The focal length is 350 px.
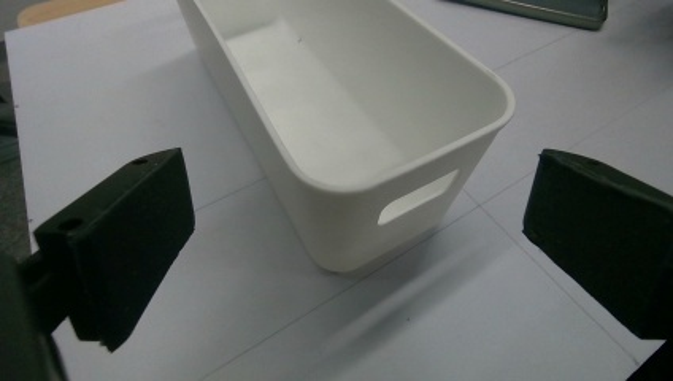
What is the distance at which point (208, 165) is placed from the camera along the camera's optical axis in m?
0.241

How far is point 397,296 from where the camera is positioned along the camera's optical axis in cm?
18.9

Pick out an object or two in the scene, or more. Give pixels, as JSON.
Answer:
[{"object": "phone case", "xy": [548, 8]}]

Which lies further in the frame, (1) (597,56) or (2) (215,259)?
(1) (597,56)

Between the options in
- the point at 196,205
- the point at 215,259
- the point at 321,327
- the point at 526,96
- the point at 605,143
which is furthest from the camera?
the point at 526,96

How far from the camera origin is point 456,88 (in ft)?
0.542

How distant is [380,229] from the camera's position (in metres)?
0.154

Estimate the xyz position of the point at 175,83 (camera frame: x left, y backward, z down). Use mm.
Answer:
(137, -291, -91)

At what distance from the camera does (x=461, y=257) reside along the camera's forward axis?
0.658ft

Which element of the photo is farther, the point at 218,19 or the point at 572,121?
the point at 218,19

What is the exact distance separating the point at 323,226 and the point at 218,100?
186 mm

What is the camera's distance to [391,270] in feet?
0.645

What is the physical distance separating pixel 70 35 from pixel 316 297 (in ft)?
1.166

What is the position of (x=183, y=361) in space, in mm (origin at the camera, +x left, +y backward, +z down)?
(77, -172, 86)

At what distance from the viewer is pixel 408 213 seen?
6.24 inches

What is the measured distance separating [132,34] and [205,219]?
237 millimetres

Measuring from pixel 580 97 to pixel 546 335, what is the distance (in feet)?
0.654

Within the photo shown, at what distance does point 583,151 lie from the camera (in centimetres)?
24.4
